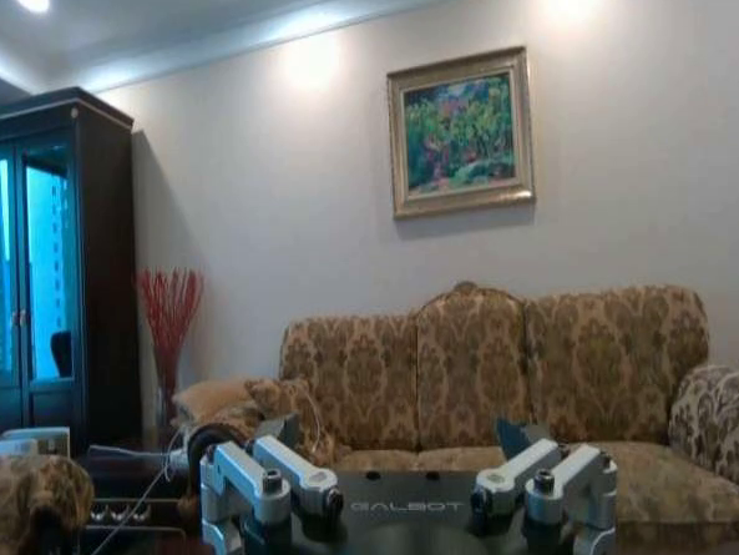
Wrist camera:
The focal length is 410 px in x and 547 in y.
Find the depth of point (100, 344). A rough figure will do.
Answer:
Somewhere near 8 ft.
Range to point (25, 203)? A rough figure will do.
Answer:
Estimated at 8 ft.
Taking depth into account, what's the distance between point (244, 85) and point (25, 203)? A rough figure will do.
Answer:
About 5 ft, straight-line.
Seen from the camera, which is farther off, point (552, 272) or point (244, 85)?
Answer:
Point (244, 85) is further.
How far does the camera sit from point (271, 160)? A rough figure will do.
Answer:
About 9 ft.
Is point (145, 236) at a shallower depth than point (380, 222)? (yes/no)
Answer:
No.
